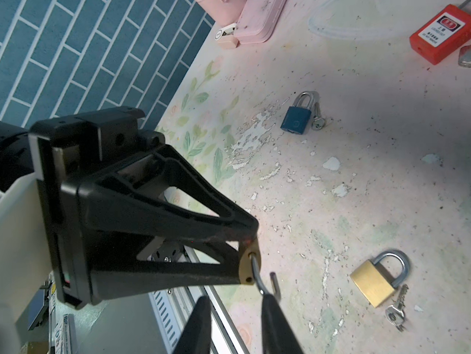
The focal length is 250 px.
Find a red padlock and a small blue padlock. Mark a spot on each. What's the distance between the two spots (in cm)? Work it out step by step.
Red padlock: at (452, 27), depth ≈ 26.1 cm
Small blue padlock: at (298, 114), depth ≈ 36.8 cm
Difference across the image ≈ 14.9 cm
Depth difference = 36.8 - 26.1 = 10.7 cm
Distance = √(difference across the image² + depth difference²) = √(14.9² + 10.7²) = 18.3 cm
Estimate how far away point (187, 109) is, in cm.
60.8
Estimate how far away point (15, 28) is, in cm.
50.3
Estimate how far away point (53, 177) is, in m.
0.12
